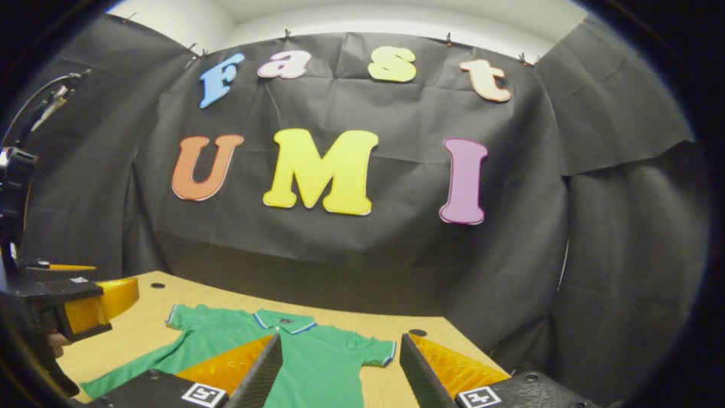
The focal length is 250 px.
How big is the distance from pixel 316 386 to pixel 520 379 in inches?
15.32

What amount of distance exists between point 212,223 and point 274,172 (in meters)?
0.295

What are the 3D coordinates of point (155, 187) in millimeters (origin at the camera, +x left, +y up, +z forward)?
(832, 112, 719)

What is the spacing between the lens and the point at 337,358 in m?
0.399

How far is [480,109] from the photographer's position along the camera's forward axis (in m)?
0.782

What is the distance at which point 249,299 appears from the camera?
0.676 m

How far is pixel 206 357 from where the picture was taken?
295 millimetres

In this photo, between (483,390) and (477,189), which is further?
(477,189)

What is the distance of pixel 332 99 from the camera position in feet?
2.740

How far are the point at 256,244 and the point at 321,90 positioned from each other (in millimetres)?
685

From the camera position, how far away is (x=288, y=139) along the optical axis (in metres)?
0.792

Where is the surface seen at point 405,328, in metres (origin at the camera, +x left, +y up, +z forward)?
(-0.130, -0.400, 0.606)

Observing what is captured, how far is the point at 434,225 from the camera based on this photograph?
0.703 m

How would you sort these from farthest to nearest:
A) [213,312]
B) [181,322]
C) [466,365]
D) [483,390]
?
[213,312] → [181,322] → [466,365] → [483,390]

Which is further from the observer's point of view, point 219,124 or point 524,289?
point 219,124

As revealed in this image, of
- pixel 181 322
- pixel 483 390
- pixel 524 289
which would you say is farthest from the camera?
pixel 524 289

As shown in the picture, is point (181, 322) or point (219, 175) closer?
point (181, 322)

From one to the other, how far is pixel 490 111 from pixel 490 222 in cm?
48.1

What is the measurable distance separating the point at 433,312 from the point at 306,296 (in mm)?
432

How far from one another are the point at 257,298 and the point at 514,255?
34.21 inches

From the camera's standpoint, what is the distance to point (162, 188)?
73.0 centimetres

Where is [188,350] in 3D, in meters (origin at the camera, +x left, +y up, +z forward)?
(0.338, -0.314, 0.296)

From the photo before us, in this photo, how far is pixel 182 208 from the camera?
71.7cm
